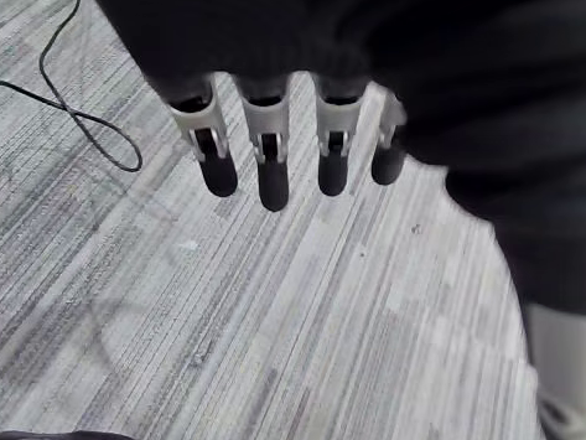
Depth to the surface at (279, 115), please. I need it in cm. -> 13.7
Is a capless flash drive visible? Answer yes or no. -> no
